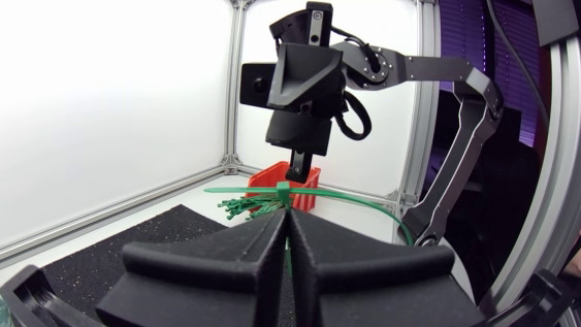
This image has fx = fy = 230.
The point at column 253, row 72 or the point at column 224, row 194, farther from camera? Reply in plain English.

The point at column 224, row 194 is more distant.

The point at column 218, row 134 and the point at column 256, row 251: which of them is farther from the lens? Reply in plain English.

The point at column 218, row 134 is further.

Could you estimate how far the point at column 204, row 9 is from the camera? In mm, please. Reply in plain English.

It's about 681 mm away.

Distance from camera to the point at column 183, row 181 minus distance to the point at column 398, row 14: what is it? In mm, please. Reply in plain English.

It's 163 mm deeper.

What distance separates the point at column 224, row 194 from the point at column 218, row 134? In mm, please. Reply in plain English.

About 281 mm apart.

